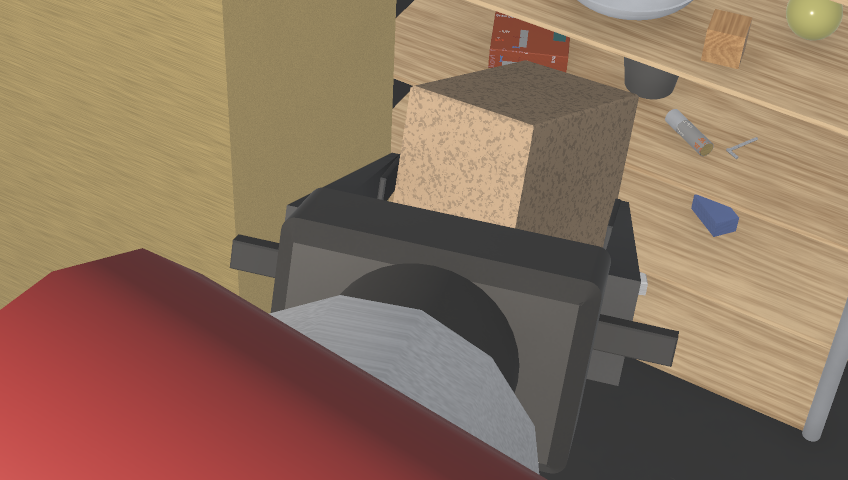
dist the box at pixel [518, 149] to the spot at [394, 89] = 167.0 centimeters
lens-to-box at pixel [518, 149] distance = 47.4 centimeters
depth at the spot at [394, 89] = 213.2 centimeters
